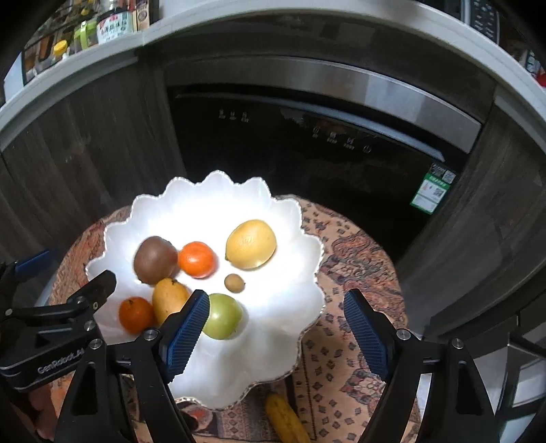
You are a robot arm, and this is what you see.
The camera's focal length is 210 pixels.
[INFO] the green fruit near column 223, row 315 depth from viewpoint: 0.187 m
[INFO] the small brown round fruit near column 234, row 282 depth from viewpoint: 0.233 m
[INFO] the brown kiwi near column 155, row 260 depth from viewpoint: 0.221 m
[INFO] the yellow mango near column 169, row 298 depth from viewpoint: 0.196 m
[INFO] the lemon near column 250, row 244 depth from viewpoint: 0.230 m
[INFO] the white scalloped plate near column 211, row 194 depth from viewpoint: 0.285 m
